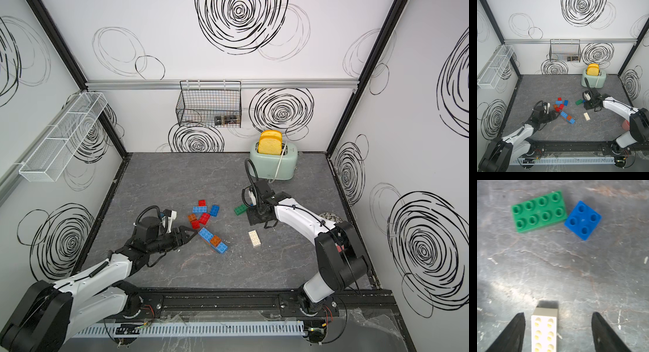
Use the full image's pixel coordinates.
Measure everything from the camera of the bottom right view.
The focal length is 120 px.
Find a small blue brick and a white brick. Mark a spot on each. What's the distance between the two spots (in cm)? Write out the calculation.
Small blue brick: pixel (583, 220), depth ≈ 13.6 cm
White brick: pixel (544, 334), depth ≈ 15.1 cm
Offset in the image plane ≈ 13.9 cm
Depth offset = 15.1 - 13.6 = 1.5 cm
Total distance = sqrt(offset in the image plane^2 + depth offset^2) = sqrt(13.9^2 + 1.5^2) = 14.0 cm
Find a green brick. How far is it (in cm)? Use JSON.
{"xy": [539, 211], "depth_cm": 14.1}
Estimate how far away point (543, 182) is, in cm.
15.8
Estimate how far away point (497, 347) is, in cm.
6.2
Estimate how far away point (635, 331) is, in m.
0.159
